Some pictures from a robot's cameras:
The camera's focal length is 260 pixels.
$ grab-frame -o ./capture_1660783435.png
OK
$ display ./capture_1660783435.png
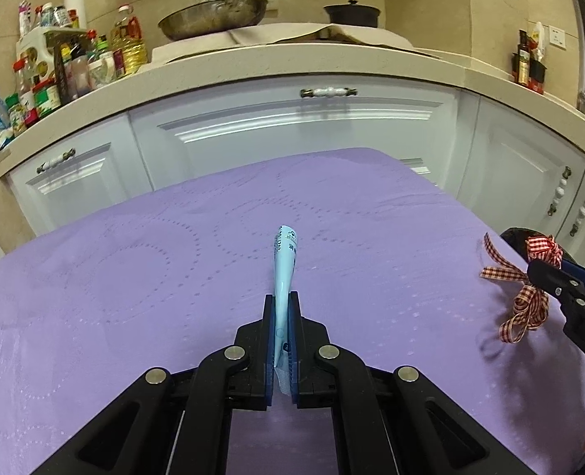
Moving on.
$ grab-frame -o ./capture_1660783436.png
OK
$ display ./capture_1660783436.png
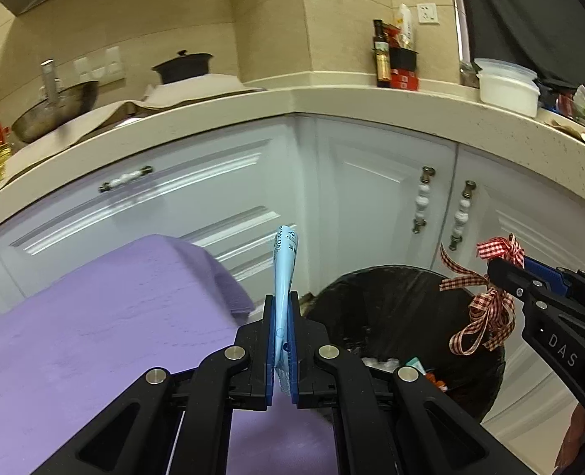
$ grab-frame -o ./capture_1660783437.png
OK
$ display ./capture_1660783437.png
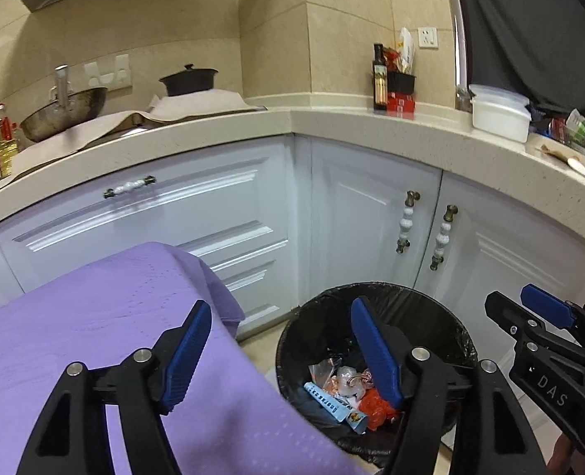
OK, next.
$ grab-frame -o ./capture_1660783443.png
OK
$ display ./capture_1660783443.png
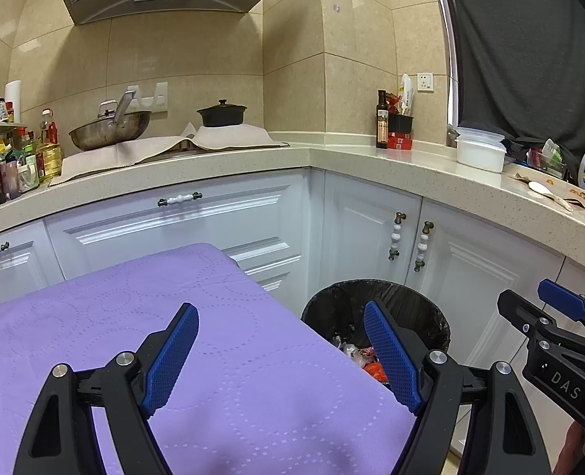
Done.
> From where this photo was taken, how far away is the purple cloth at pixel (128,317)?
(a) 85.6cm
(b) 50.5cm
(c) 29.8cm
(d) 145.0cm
(c) 29.8cm
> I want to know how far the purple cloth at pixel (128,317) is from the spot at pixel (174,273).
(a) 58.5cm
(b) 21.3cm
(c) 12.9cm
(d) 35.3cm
(c) 12.9cm
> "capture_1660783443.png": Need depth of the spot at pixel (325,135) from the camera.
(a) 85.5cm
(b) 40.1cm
(a) 85.5cm
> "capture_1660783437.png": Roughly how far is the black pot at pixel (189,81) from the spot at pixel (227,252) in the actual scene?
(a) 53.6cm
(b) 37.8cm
(a) 53.6cm
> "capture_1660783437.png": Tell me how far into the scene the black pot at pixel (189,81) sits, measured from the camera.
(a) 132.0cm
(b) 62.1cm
(b) 62.1cm
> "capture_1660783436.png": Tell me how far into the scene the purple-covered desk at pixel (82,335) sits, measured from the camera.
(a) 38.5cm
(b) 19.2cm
(b) 19.2cm
